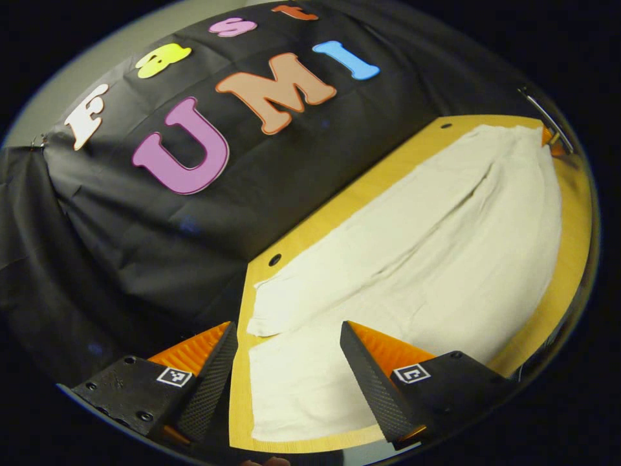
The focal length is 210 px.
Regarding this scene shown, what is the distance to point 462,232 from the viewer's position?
24.4 centimetres

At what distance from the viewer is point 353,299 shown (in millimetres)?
292

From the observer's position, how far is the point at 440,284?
0.690 feet

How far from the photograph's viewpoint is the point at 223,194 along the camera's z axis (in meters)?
0.611

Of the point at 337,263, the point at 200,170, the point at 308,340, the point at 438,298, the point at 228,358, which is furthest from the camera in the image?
the point at 200,170

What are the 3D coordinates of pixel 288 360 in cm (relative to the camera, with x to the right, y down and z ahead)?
(-2.7, 21.9, 25.7)

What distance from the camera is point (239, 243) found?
0.691 metres

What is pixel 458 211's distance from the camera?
278mm

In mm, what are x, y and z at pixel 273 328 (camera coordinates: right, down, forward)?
(-66, 206, 352)

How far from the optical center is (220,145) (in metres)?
0.543

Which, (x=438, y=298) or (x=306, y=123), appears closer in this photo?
(x=438, y=298)

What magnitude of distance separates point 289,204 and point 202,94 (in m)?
0.533

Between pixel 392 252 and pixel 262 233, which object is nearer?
pixel 392 252

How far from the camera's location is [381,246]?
0.353 m

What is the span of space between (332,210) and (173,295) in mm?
676

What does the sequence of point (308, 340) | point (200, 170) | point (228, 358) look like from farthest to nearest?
1. point (200, 170)
2. point (308, 340)
3. point (228, 358)

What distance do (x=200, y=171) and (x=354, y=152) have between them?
1.715 ft

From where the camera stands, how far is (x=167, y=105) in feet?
1.404

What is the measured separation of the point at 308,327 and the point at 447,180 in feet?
1.377

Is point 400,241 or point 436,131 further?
point 436,131

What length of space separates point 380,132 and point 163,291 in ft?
3.468

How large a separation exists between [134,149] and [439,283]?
85.8cm

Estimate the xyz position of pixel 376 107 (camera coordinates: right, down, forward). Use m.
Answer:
(0.267, -0.537, 0.626)
